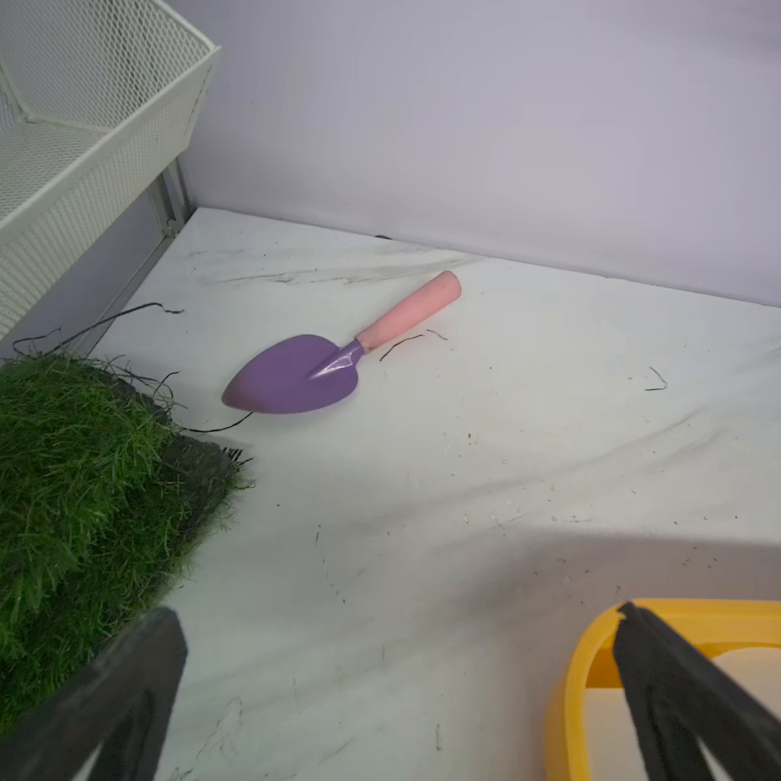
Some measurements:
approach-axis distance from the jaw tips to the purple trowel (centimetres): 24.2
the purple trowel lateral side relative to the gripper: left
